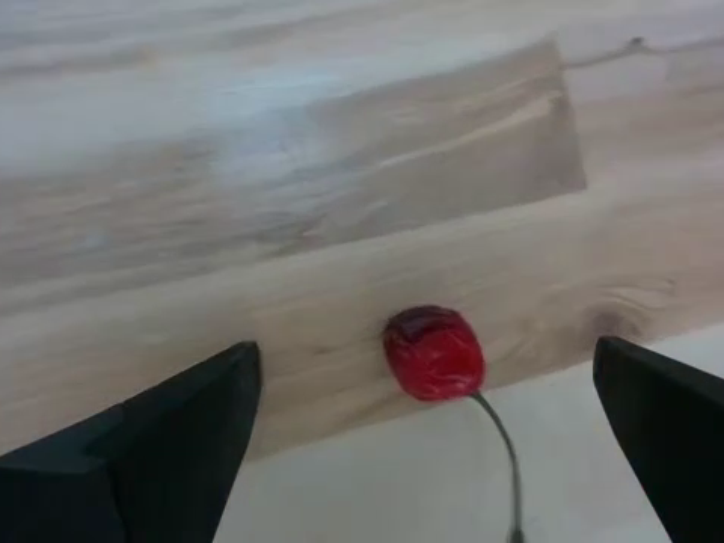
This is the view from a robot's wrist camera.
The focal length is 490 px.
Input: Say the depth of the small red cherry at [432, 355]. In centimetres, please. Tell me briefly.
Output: The depth is 10.4 centimetres.
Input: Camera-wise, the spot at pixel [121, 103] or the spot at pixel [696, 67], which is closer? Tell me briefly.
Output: The spot at pixel [121, 103] is in front.
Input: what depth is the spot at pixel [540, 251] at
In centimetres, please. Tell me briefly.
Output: The depth is 12.2 centimetres.
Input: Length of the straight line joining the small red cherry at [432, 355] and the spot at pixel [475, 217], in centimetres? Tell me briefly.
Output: About 3.7 centimetres, straight-line.
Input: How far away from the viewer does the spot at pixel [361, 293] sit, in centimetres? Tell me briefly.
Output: It's roughly 11.5 centimetres from the lens.
